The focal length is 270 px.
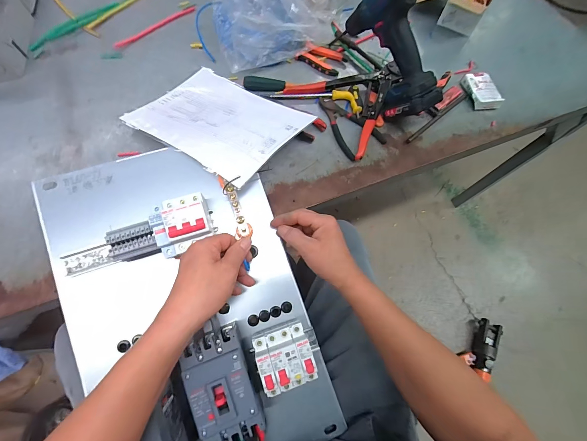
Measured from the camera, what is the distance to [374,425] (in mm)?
396

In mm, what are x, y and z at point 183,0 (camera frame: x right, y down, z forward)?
(-268, -535, 662)

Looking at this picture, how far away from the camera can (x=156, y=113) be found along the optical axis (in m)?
0.500

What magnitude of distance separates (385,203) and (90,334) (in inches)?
41.37

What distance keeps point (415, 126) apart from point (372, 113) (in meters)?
0.093

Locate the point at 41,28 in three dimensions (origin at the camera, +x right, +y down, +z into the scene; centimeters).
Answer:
(-59.2, -44.9, 63.9)

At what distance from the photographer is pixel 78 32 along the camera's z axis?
1.979 feet

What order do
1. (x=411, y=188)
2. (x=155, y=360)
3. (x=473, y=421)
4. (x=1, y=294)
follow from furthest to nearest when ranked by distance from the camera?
(x=411, y=188) → (x=1, y=294) → (x=473, y=421) → (x=155, y=360)

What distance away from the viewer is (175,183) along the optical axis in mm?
437

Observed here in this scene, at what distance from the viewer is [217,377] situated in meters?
0.339

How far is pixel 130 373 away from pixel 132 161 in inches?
12.31

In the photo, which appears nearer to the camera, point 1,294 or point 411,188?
point 1,294

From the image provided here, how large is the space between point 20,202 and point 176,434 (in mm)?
442

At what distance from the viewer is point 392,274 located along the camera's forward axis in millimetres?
1069

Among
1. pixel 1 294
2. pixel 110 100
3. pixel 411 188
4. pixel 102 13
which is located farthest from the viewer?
pixel 411 188

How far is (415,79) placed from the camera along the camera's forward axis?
461mm

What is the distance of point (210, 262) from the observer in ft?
1.016

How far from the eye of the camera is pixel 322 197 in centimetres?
48.2

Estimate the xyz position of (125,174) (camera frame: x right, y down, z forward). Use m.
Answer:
(-0.263, -0.073, 0.426)

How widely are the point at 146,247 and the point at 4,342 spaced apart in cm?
38.1

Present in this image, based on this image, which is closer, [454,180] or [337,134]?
[337,134]

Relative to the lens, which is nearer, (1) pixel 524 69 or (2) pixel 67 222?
(2) pixel 67 222

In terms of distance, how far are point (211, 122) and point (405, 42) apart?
13.89 inches
